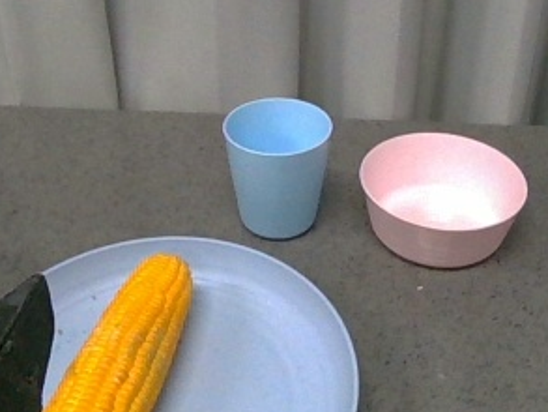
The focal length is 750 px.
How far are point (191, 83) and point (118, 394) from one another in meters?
0.373

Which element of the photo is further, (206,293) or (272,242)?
(272,242)

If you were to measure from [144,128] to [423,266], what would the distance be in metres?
0.293

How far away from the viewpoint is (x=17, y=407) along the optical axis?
91 millimetres

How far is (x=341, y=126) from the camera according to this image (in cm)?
68.9

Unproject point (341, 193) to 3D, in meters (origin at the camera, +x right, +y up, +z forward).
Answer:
(0.054, 0.010, 0.601)

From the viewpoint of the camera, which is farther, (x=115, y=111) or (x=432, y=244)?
(x=115, y=111)

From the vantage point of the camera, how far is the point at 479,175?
57.3 cm

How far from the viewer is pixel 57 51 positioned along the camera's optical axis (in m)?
0.676

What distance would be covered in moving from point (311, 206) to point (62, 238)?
186mm

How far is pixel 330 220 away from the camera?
1.884 ft

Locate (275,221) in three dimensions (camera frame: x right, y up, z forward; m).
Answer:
(0.001, -0.011, 0.543)

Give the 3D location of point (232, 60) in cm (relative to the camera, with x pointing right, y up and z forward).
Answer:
(-3.7, 13.2, 67.1)

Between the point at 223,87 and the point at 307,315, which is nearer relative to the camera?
the point at 307,315

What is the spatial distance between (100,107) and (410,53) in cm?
29.9

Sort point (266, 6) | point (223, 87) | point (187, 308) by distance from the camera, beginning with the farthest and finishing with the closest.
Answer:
point (223, 87)
point (266, 6)
point (187, 308)

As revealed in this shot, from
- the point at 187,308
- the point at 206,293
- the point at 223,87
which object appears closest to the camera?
the point at 187,308

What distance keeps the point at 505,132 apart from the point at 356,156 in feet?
0.484

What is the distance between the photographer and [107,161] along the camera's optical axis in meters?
0.636

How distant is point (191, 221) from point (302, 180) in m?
0.103

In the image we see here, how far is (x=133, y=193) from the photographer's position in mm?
602

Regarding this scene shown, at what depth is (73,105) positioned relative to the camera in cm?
71.6

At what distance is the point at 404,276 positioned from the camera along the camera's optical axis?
0.522 metres
